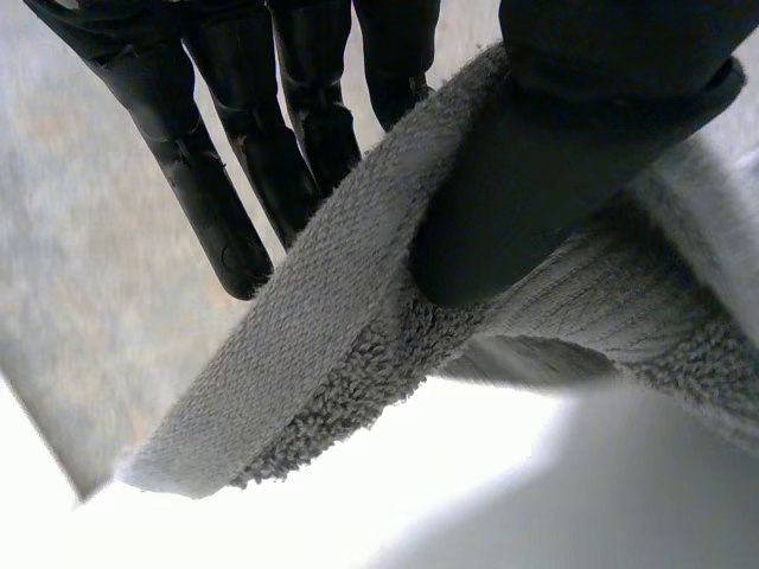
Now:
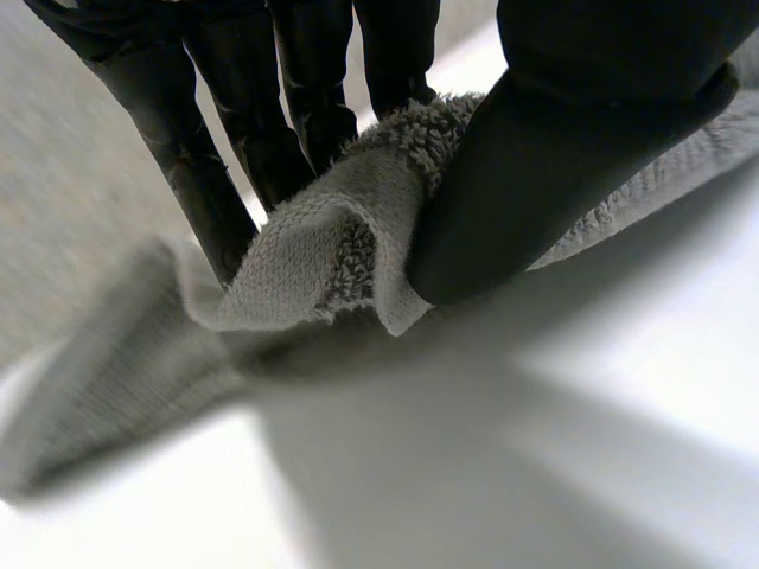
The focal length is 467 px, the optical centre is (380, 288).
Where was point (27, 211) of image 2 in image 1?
[234, 299]
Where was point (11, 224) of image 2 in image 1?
[218, 309]
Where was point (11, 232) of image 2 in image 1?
[216, 316]
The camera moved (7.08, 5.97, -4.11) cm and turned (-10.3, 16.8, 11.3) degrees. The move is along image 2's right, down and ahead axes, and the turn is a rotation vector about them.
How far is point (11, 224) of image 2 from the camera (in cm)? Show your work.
Match in image 1: (218, 309)
Lens distortion: small
Without the rotation = (218, 309) rotated by (10.3, -16.8, -11.3) degrees = (42, 273)
Parallax in y = 273 - 224 = 49 px
Pixels from centre = 273 - 288 = -15 px
Depth = (focal length * move down - pixels from centre * move ahead) / parallax = (467 * 5.97 - (-15) * (-4.11)) / 49 = (2787.99 - 61.65) / 49 = 2726.34 / 49 = 55.6 cm
